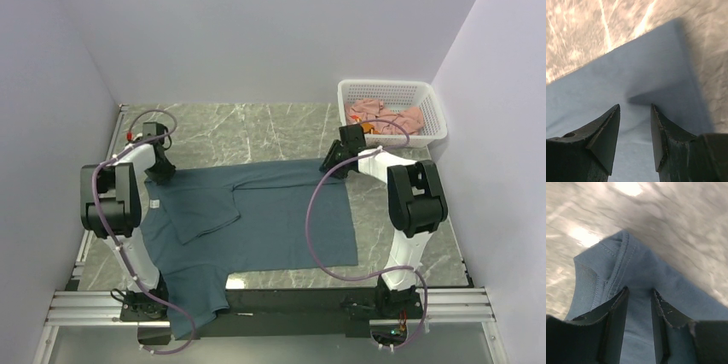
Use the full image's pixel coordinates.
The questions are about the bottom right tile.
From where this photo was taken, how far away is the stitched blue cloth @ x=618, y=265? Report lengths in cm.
Depth: 14.2 centimetres.
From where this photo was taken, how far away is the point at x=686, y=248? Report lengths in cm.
Depth: 13.6 centimetres.
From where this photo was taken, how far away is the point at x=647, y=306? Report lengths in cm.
Depth: 16.1 centimetres.
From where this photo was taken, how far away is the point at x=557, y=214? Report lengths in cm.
Depth: 12.8 centimetres.
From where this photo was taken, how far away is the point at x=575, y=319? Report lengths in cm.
Depth: 7.3 centimetres.
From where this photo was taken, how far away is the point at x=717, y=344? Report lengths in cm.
Depth: 2.9 centimetres.
